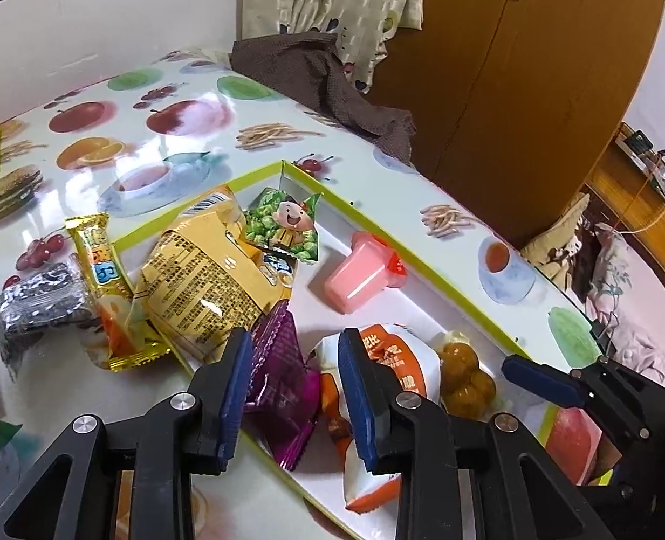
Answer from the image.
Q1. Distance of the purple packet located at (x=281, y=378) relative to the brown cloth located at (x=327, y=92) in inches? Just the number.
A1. 26.9

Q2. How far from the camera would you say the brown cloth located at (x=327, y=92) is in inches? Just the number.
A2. 25.9

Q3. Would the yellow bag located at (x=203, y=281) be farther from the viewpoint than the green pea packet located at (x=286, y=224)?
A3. No

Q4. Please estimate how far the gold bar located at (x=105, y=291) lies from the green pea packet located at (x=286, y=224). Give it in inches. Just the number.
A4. 4.6

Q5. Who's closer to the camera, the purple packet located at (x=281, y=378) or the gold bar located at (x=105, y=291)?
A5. purple packet

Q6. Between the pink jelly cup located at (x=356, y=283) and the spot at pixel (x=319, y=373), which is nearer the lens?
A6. spot at pixel (x=319, y=373)

